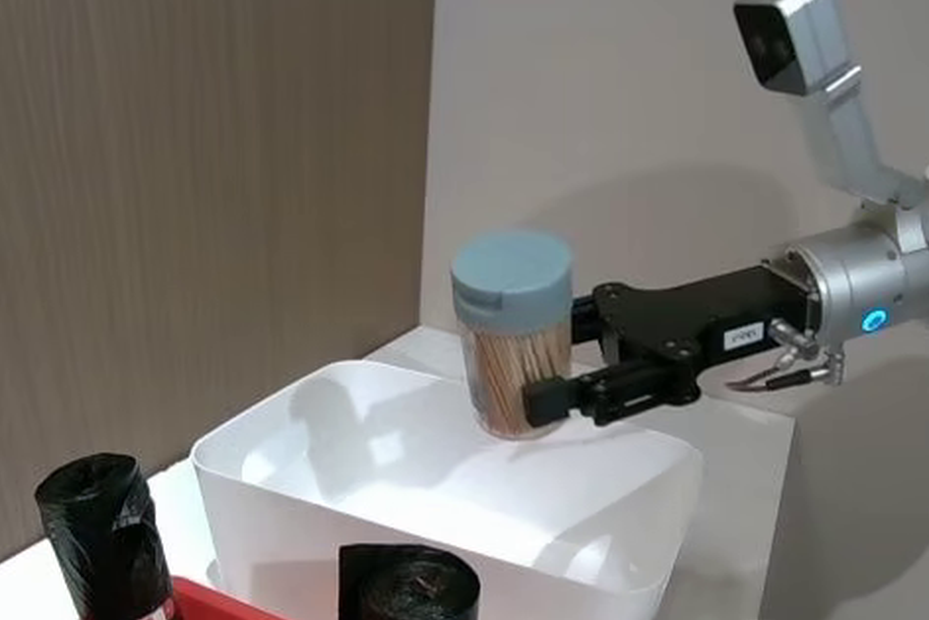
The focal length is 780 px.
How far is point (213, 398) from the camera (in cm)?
69.1
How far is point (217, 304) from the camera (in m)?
0.667
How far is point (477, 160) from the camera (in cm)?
91.4
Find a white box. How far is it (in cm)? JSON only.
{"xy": [369, 451], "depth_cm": 63.7}
